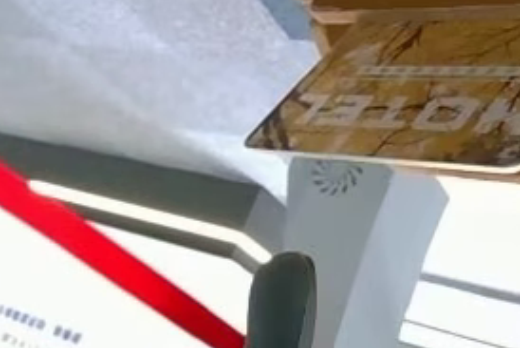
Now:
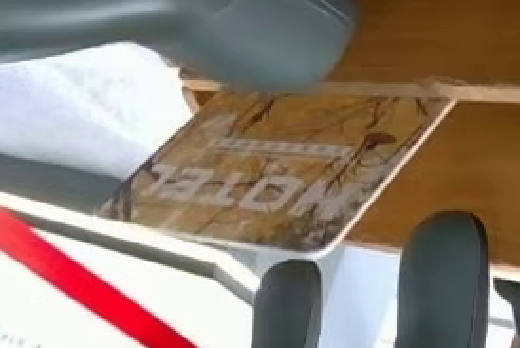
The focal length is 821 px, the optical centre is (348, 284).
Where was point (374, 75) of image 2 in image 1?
out of view
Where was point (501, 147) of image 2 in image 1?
out of view
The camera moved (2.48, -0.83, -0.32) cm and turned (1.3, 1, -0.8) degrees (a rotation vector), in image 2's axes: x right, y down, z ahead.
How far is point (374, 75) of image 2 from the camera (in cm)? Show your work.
Same point in image 1: out of view, so can't triangulate
Estimated depth ≈ 13.6 cm
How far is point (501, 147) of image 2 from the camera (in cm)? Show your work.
Same point in image 1: out of view, so can't triangulate
Estimated depth ≈ 14.9 cm
